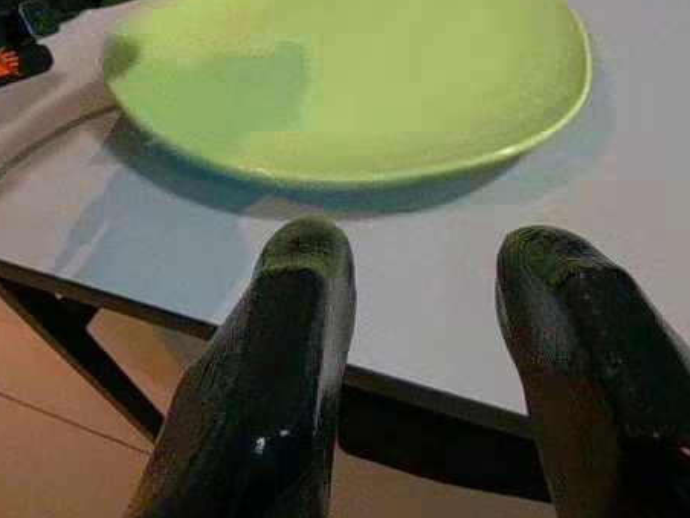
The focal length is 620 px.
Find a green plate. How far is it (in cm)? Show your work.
Location: (289, 83)
Opposite edges: (128, 114), (573, 13)
Apparent size = √((573 - 128)² + (114 - 13)²) = 456 px
True size ≈ 20.5 cm
Depth = focal length × true size / apparent size = 620 × 20.5 / 456 = 27.9 cm
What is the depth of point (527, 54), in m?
0.27
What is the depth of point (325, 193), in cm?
23.7
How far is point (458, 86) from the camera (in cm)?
26.8
